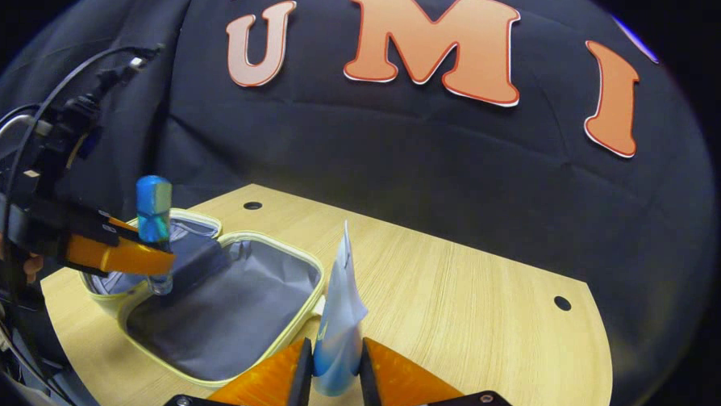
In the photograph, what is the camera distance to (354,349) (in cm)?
10.8

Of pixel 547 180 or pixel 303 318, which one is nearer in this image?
pixel 303 318

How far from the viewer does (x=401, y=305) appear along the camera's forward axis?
0.40 metres

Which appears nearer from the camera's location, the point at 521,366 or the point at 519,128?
the point at 521,366

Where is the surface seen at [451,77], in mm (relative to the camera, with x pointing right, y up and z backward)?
(179, 275, -423)

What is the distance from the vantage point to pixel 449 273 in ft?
1.63

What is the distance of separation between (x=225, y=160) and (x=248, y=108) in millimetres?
243

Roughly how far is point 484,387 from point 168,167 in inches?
45.51

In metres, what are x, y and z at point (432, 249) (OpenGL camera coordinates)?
(0.170, -0.117, -0.576)

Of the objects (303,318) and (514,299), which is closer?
(303,318)

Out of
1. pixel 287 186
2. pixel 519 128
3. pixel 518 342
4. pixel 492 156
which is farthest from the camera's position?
pixel 287 186

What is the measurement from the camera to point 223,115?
2.236 ft

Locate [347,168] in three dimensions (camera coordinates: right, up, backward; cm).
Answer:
(-3.1, 9.7, -62.6)

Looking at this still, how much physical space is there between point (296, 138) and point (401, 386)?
0.64 meters

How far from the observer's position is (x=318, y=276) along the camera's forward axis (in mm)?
371

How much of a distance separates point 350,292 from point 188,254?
0.34m

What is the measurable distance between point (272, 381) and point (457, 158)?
523mm

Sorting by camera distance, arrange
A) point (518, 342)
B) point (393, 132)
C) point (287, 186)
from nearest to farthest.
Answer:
point (518, 342) < point (393, 132) < point (287, 186)

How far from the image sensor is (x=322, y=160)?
25.20 inches

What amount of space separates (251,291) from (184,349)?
0.521ft

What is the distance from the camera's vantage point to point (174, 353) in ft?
0.71

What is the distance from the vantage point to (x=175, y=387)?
0.17 metres

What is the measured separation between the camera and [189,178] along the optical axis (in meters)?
0.80
